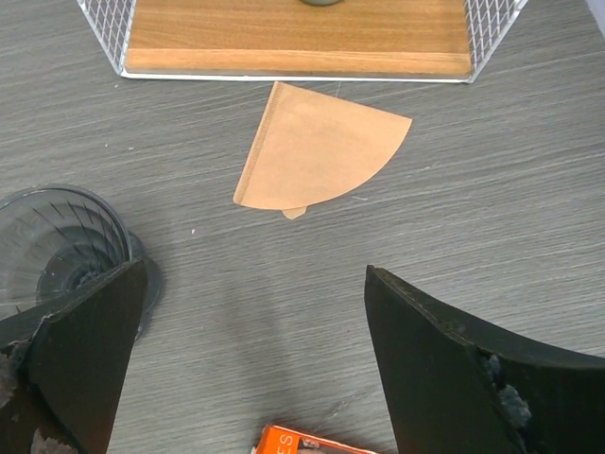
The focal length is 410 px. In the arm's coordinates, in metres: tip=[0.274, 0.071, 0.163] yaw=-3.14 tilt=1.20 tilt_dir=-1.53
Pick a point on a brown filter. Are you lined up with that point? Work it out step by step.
Brown filter: at (327, 141)
Spot straight below the gripper: (276, 317)
Error right in the picture ≈ 0.042 m
Error up in the picture ≈ 0.139 m
Picture right, in the arm's axes = (cos(yaw), sin(yaw)) = (cos(-3.14), sin(-3.14)) = (-1.000, -0.002)
Picture up, in the arm's axes = (-sin(yaw), cos(yaw)) = (0.002, -1.000)
Move = error right * picture right + error up * picture up = 0.042 * (-1.000, -0.002) + 0.139 * (0.002, -1.000) = (-0.042, -0.139) m
Goal = tip + move = (0.274, 0.071) + (-0.042, -0.139) = (0.232, -0.068) m
Distance to move = sqrt((-0.042)^2 + (-0.139)^2) = 0.145 m
Lined up (within 0.02 m)? 0.145 >= 0.02, so no
